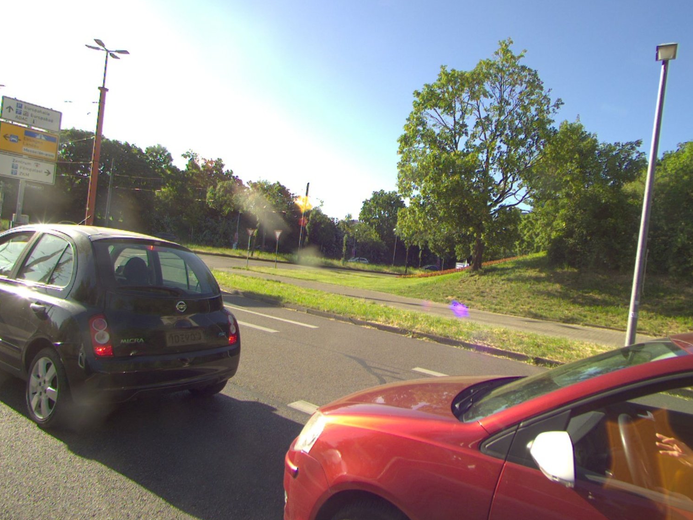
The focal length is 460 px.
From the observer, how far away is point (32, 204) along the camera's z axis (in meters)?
69.8

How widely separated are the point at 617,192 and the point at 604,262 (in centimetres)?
300

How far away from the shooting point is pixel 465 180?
2024 centimetres

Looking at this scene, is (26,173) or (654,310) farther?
(26,173)

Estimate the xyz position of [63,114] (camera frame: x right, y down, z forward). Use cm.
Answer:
(-1291, -639, 2140)

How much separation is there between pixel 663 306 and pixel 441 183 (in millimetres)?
9524

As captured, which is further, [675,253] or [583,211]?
[583,211]

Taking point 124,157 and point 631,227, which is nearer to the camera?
point 631,227

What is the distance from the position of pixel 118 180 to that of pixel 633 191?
61.5 m

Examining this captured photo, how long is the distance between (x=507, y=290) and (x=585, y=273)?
360cm

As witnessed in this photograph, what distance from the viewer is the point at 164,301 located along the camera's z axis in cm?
385

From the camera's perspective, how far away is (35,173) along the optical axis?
2095 centimetres

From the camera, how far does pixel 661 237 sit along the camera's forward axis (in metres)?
18.4

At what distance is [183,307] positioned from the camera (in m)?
3.95

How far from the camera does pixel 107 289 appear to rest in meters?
3.58

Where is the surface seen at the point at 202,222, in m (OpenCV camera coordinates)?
(-23.25, -5.82, 74.57)

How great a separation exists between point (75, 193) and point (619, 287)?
67.8 m

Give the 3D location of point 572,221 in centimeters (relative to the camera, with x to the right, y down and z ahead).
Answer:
(1113, -181, 2214)

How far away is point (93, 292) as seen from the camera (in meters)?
3.56

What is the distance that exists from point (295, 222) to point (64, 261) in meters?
76.7

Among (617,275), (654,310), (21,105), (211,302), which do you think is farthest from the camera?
(21,105)

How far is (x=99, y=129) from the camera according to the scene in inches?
1183

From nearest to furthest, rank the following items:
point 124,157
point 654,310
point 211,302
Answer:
point 211,302
point 654,310
point 124,157
